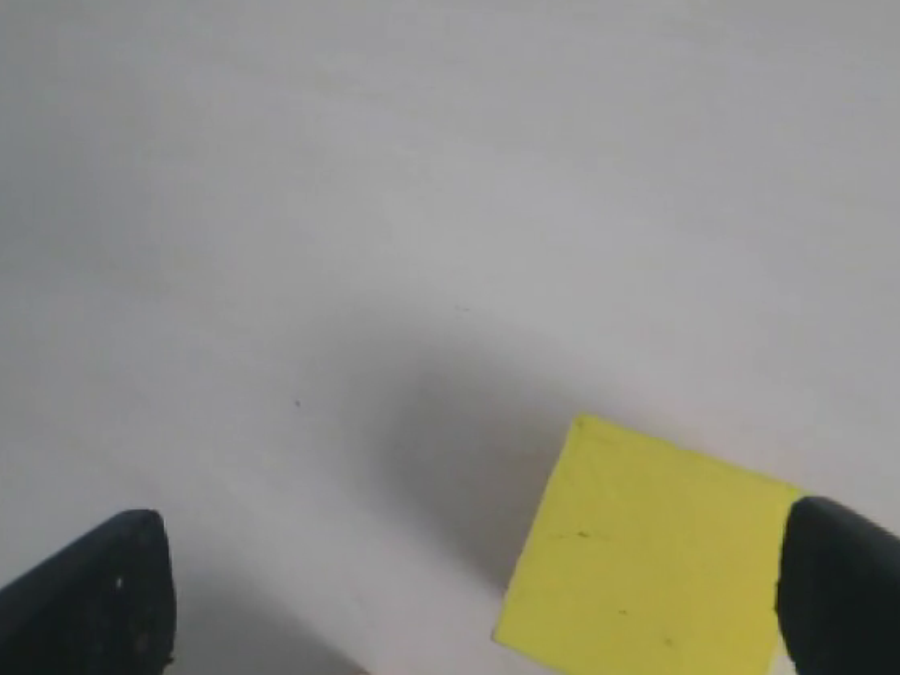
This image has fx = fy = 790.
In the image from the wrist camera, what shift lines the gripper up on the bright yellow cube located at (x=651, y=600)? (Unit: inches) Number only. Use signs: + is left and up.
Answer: [-1.6, -1.8]
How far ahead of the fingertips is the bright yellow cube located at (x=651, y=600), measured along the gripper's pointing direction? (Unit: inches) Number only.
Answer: 1.9
